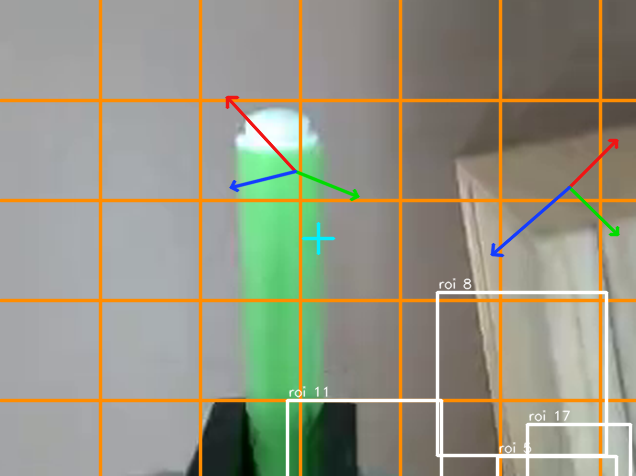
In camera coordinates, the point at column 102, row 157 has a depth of fifty-four centimetres.
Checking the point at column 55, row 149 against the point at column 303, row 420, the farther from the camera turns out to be the point at column 55, row 149.
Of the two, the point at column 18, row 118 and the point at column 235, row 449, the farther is the point at column 18, row 118.
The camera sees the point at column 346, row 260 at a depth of fifty-six centimetres.
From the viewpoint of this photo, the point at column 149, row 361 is fifty-eight centimetres away.
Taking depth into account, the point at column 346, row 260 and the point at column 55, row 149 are twenty-two centimetres apart.
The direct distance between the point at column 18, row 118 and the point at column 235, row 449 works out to forty-six centimetres.
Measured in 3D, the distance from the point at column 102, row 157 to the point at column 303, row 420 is forty-two centimetres.
